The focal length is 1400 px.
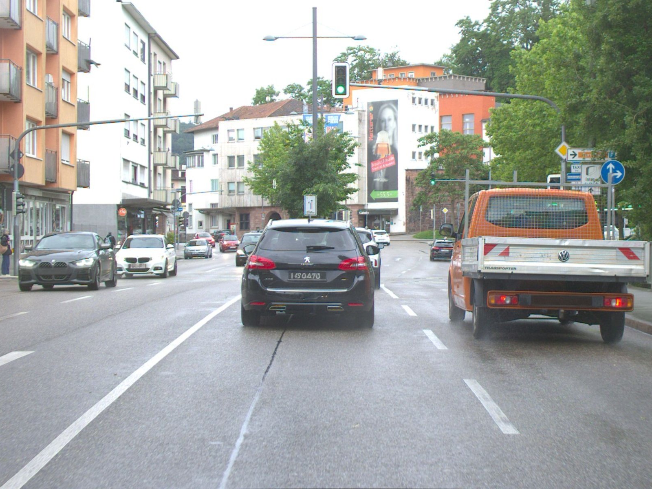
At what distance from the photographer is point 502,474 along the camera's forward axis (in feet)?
26.8

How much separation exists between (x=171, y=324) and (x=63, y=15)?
48.7 metres

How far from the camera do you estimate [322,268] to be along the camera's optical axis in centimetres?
1745

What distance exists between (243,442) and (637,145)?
85.2 feet

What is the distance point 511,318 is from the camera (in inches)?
645

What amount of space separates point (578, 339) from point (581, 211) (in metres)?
1.87

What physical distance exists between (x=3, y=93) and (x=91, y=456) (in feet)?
158

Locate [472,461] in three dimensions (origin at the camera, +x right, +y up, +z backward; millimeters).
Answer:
(885, -1305, -8437)

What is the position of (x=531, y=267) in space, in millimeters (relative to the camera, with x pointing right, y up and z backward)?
(2323, -259, -15706)

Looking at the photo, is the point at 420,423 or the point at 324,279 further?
the point at 324,279

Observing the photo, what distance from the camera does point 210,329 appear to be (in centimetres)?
1712

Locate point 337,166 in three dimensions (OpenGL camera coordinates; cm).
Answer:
(48, 323, -5815)

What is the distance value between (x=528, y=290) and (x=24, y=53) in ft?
143

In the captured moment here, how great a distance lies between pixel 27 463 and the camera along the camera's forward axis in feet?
27.5

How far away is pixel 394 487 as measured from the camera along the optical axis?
304 inches

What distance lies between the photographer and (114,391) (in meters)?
11.3

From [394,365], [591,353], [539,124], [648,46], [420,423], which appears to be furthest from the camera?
[539,124]

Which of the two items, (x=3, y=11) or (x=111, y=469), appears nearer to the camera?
(x=111, y=469)

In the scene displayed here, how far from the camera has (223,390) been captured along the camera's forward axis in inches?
450

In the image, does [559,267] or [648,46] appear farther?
[648,46]

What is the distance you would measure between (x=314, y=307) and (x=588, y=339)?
3405 mm

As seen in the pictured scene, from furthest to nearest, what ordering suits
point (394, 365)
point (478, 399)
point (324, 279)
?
point (324, 279) → point (394, 365) → point (478, 399)

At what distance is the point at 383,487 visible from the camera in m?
7.73
